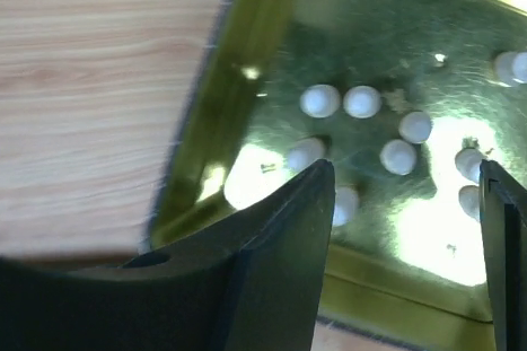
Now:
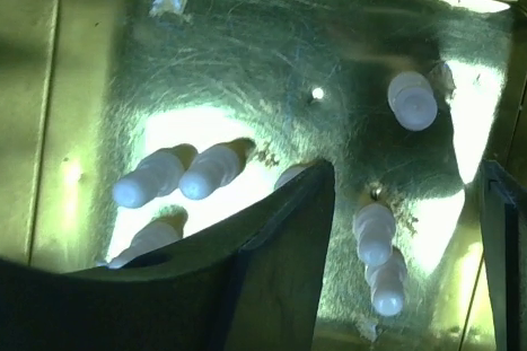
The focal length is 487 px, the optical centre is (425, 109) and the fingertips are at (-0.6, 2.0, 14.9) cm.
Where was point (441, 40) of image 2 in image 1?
out of view
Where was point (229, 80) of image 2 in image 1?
[383, 40]
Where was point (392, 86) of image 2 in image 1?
[498, 59]
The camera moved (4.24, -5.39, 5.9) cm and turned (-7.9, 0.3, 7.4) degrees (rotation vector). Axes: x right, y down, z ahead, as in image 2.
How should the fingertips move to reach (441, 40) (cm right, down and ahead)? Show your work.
Same point in image 1: out of view, so can't triangulate
Depth ≈ 18.2 cm
Right of the camera = (x - centre x) · depth / focal length = (441 - 425) · 18.2 / 487 = 0.6 cm
Down from the camera = (y - centre y) · depth / focal length = (40 - 109) · 18.2 / 487 = -2.6 cm
Offset = (right, down, depth) - fingertips = (0.6, -2.6, 18.2) - (-0.6, 2.0, 14.9) = (1.2, -4.6, 3.3) cm
Between the fingers? no
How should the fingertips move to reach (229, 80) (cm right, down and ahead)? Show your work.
Same point in image 1: (383, 40)
Lens distortion: small
Without the rotation = (383, 40) rotated by (7.9, -0.3, -7.4) degrees = (366, -24)
Shift in x = 366 - 229 = 137 px
Pixels from centre = 366 - 425 = -59 px
Depth = (focal length · move right - pixels from centre · move ahead) / shift = (487 · 4.24 - (-59) · 5.9) / 137 = (2064.88 - (-348.1)) / 137 = 2412.98 / 137 = 17.6 cm
Right of the camera = (x - centre x) · depth / focal length = (229 - 425) · 17.6 / 487 = -7.1 cm
Down from the camera = (y - centre y) · depth / focal length = (80 - 109) · 17.6 / 487 = -1.0 cm
Offset = (right, down, depth) - fingertips = (-7.1, -1.0, 17.6) - (-0.6, 2.0, 14.9) = (-6.5, -3.0, 2.7) cm
Between the fingers? no
